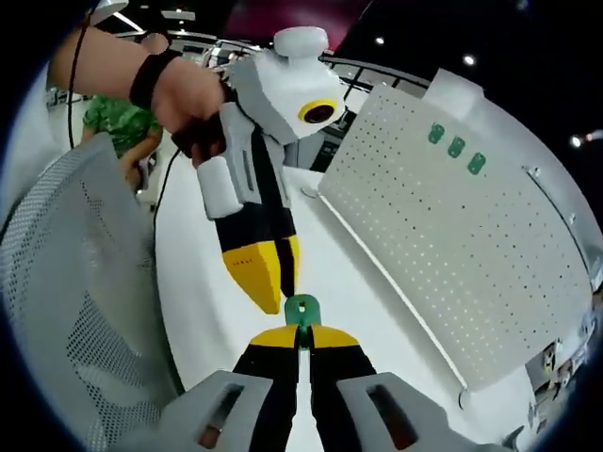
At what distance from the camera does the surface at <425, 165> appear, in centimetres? 33.0 centimetres
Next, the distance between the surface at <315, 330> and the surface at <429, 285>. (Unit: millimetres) 348 millimetres
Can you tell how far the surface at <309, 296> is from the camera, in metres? 0.135 metres
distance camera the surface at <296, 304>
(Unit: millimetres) 134 millimetres
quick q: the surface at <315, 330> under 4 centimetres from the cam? No
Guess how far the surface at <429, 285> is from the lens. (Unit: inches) 13.4 inches
